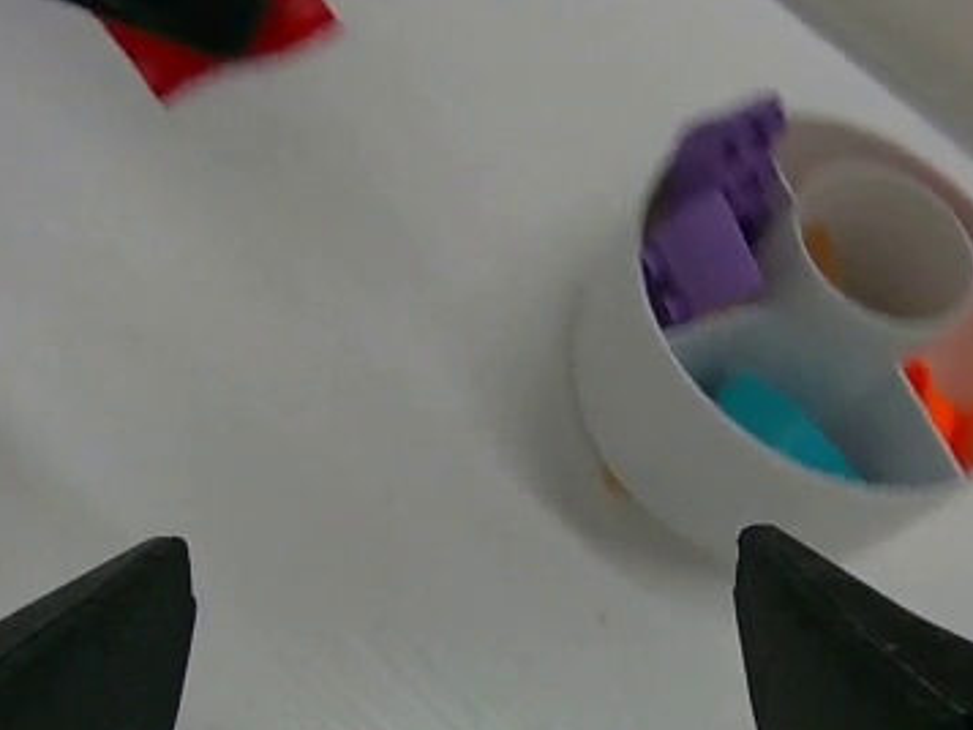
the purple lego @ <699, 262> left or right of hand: right
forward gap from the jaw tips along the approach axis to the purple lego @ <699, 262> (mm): 160
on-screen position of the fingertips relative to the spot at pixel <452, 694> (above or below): above
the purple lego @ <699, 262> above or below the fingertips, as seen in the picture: above
